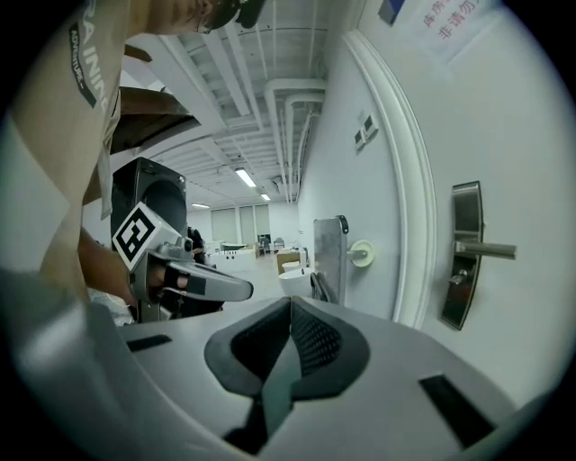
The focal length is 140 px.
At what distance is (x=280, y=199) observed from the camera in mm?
4883

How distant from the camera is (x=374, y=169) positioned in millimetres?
508

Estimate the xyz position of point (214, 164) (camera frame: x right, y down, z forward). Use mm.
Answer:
(-1616, -1408, 2496)

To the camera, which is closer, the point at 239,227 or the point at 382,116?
the point at 382,116

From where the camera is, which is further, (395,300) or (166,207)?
(166,207)

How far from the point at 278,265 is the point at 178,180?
9.649 ft

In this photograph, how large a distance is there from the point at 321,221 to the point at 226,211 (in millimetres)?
4814

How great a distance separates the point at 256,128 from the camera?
1.51 m

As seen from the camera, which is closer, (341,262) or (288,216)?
(341,262)

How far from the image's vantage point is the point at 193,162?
7.393 feet

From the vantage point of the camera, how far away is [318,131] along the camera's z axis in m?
1.35

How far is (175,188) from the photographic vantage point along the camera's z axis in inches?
41.22

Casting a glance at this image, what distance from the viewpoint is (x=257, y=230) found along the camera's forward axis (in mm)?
4947

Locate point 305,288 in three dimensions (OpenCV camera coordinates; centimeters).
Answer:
(25.7, 101.5, 226.4)

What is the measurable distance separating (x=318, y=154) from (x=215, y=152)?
5.785 ft

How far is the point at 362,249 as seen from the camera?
561 mm

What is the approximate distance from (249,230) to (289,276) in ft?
10.08

